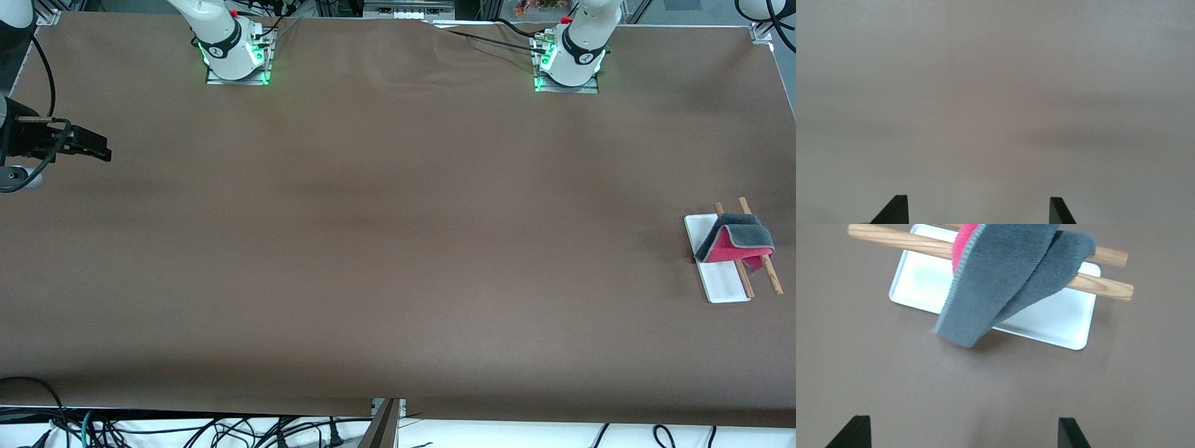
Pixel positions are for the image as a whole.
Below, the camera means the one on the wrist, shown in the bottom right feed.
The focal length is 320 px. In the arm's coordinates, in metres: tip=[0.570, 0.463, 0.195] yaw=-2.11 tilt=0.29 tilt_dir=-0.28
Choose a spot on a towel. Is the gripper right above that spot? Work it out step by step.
Towel: pixel (1003, 265)
Spot straight below the gripper: (990, 391)
Gap right in the image ≈ 0.020 m
Gap up in the image ≈ 0.103 m
Image right, in the arm's axes = (cos(yaw), sin(yaw)) = (cos(-2.11), sin(-2.11)) = (-0.513, -0.858)
Image up, in the arm's axes = (-sin(yaw), cos(yaw)) = (0.858, -0.513)
Move = gap right × image right + gap up × image up = 0.020 × (-0.513, -0.858) + 0.103 × (0.858, -0.513) = (0.078, -0.070) m
Target = tip + move = (0.570, 0.463) + (0.078, -0.070) = (0.648, 0.393) m
Distance to move = √(0.078² + (-0.070)²) = 0.105 m
Lined up (within 0.02 m)? 0.105 ≥ 0.02, so no
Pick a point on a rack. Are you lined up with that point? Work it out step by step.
Rack: pixel (1099, 285)
Spot straight below the gripper: (990, 391)
Gap right in the image ≈ 0.095 m
Gap up in the image ≈ 0.088 m
Image right, in the arm's axes = (cos(yaw), sin(yaw)) = (cos(-2.11), sin(-2.11)) = (-0.513, -0.858)
Image up, in the arm's axes = (-sin(yaw), cos(yaw)) = (0.858, -0.513)
Move = gap right × image right + gap up × image up = 0.095 × (-0.513, -0.858) + 0.088 × (0.858, -0.513) = (0.027, -0.127) m
Target = tip + move = (0.570, 0.463) + (0.027, -0.127) = (0.597, 0.336) m
Distance to move = √(0.027² + (-0.127)²) = 0.130 m
Lined up (within 0.02 m)? 0.130 ≥ 0.02, so no
